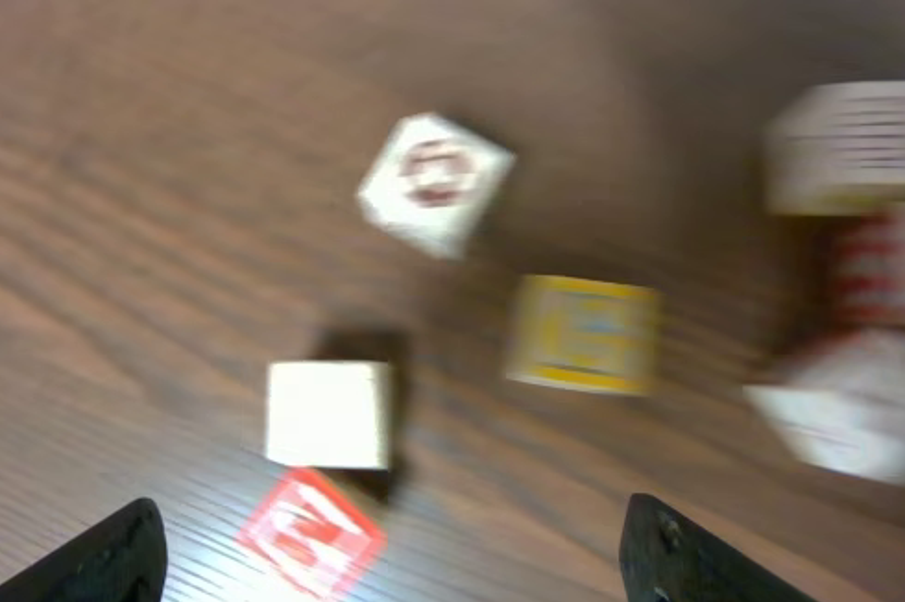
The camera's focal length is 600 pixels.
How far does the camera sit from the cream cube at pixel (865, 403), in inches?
Approximately 6.3 inches
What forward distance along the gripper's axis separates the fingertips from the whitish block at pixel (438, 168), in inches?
Approximately 4.4 inches
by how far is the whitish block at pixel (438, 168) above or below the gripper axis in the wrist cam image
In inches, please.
Up by 1.6 inches
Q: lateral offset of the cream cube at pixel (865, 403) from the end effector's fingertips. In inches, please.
Right by 5.1 inches
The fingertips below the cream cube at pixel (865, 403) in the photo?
Yes
